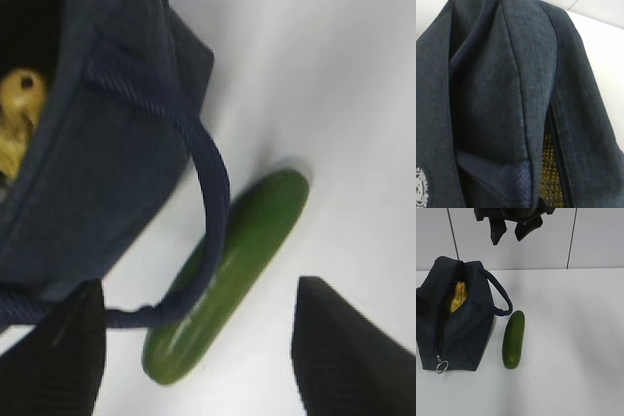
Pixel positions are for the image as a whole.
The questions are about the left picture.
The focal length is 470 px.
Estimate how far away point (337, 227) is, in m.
0.341
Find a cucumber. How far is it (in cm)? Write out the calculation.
Pixel: (230, 273)
Edge pixels: (155, 380), (294, 169)
Span in pixels = sqrt((294 - 155)**2 + (380 - 169)**2) = 253 px
True span ~ 17.1 cm
Distance = focal length * true span / span in pixels = 470 * 17.1 / 253 = 31.8 cm
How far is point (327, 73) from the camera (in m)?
0.347
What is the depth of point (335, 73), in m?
0.346
